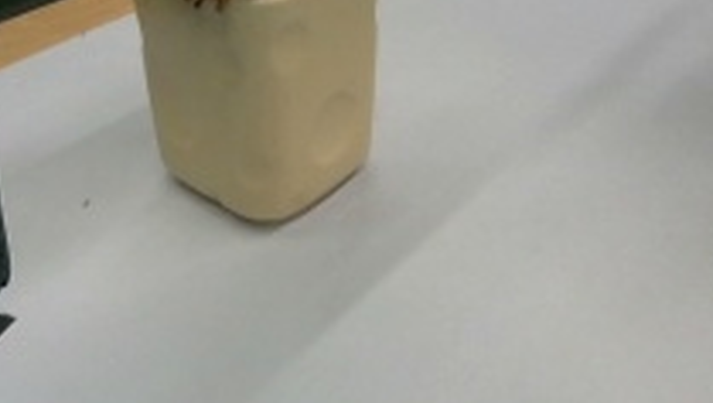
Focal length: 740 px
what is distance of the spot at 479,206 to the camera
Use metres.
0.346 m
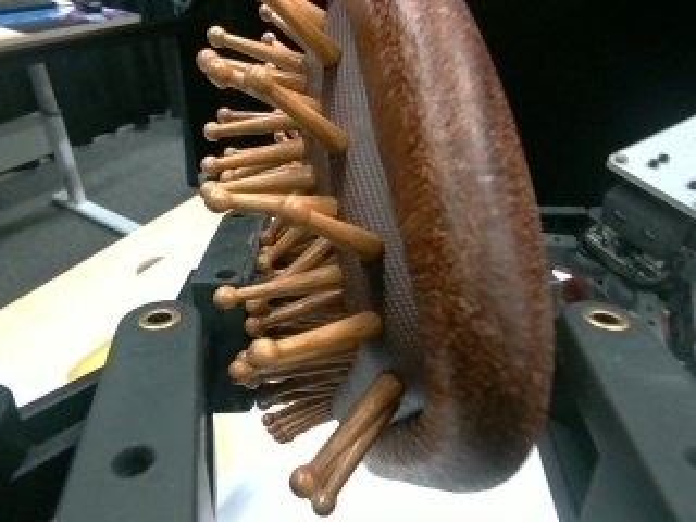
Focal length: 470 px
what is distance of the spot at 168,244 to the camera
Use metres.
0.589 m
